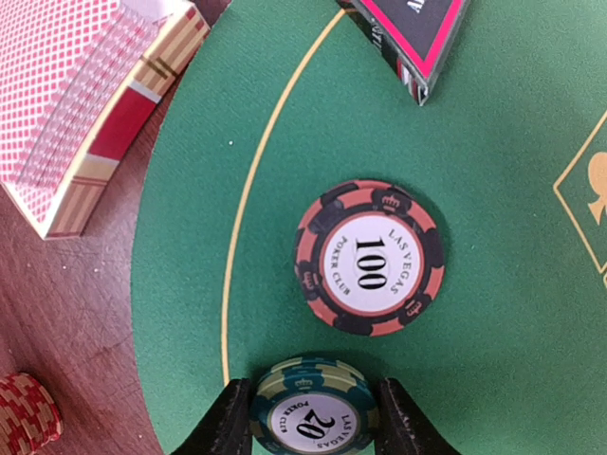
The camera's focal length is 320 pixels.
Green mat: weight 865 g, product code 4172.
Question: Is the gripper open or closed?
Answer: Closed around something

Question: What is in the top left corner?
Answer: A stack of playing cards

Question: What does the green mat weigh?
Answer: The green mat weighs 865 g.

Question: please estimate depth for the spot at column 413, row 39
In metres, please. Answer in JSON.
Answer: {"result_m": 0.079}

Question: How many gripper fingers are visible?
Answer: Two gripper fingers are visible.

